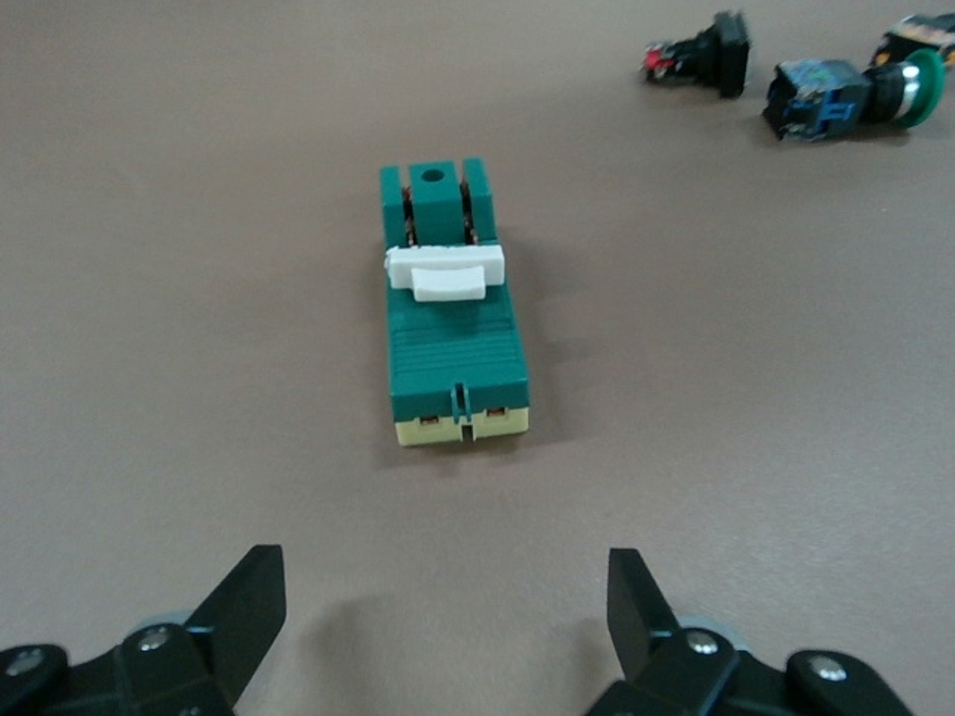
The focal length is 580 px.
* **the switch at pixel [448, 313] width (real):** 4.2 cm
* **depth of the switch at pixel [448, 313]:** 19.3 cm
